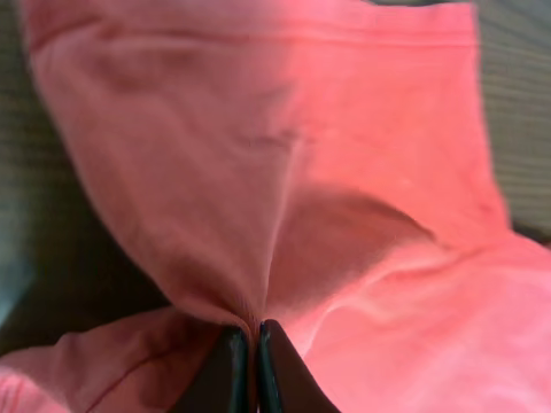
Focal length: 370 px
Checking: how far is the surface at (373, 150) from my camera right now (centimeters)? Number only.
17.5
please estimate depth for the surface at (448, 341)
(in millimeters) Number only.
205
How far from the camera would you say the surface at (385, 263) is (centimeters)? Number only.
17.4
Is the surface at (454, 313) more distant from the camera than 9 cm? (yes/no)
yes
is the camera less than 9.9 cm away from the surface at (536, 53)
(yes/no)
no
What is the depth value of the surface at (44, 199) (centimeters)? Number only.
12.2
